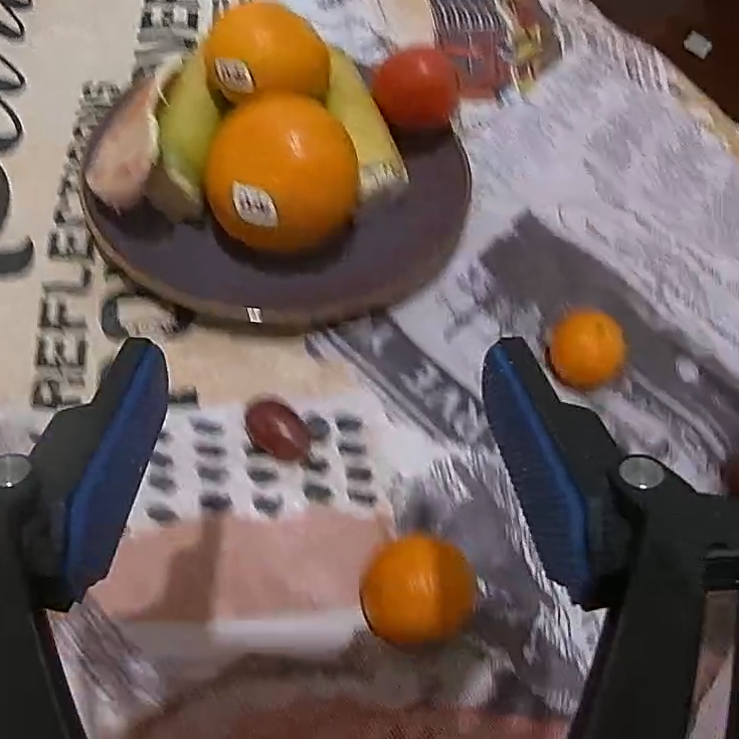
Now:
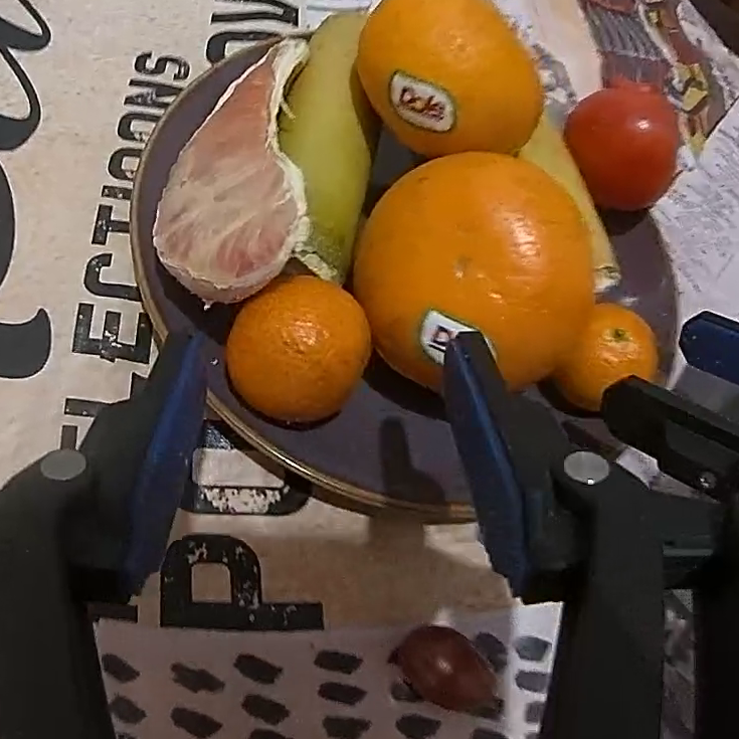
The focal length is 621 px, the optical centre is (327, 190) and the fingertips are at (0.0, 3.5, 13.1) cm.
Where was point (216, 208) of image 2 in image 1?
[117, 154]
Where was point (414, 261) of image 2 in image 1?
[228, 164]
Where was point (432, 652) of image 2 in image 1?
[270, 419]
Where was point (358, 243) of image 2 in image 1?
[205, 165]
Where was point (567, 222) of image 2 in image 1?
[331, 132]
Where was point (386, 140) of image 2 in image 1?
[228, 105]
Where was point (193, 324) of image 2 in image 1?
[119, 230]
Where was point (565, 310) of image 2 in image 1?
[331, 183]
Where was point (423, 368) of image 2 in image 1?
[243, 229]
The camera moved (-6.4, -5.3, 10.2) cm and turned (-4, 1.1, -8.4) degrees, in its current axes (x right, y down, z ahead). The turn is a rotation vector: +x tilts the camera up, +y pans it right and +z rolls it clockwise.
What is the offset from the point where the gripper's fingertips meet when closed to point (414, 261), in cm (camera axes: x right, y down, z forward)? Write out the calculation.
In image 1: (228, 164)
Lens distortion: small
Corrected for the turn = (228, 164) rotated by (4, -1.1, 8.4) degrees = (223, 105)
Disparity in x = 223 - 414 = -191 px
Pixels from centre = 223 - 327 = -104 px
Depth = (focal length * move right - pixels from centre * move ahead) / disparity = (621 * (-6.4) - (-104) * 10.2) / (-191) = (-3974.4 - (-1060.8)) / (-191) = -2913.6 / (-191) = 15.3 cm
Right of the camera = (x - centre x) * depth / focal length = (414 - 327) * 15.3 / 621 = 2.1 cm
Down from the camera = (y - centre y) * depth / focal length = (261 - 190) * 15.3 / 621 = 1.7 cm
From the fingertips = (right, down, depth) - fingertips = (2.1, 1.7, 15.3) - (0.0, 3.5, 13.1) = (2.1, -1.8, 2.2) cm
Between the fingers? no
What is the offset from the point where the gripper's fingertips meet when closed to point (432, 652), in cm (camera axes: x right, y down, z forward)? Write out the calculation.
In image 1: (270, 419)
Lens distortion: too large to triangulate
Estimated depth ~ 11.9 cm
Right of the camera ~ 2.6 cm
Down from the camera ~ 11.3 cm
From the fingertips = (right, down, depth) - fingertips = (2.6, 11.3, 11.9) - (0.0, 3.5, 13.1) = (2.6, 7.8, -1.2) cm
Between the fingers? no
